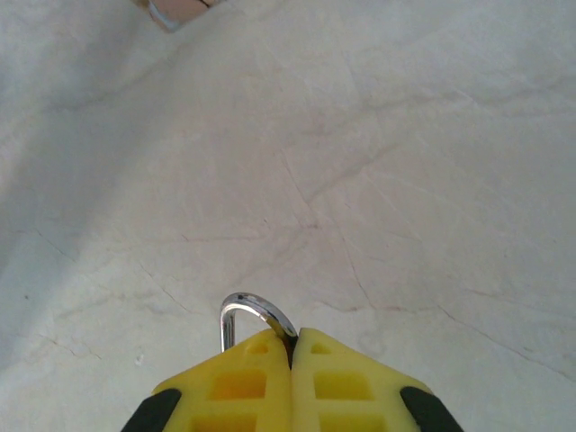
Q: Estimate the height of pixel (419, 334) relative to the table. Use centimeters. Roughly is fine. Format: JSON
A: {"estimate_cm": 0}
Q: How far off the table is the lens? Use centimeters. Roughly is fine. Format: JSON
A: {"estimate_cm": 21}
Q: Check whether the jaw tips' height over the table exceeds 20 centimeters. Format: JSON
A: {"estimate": false}
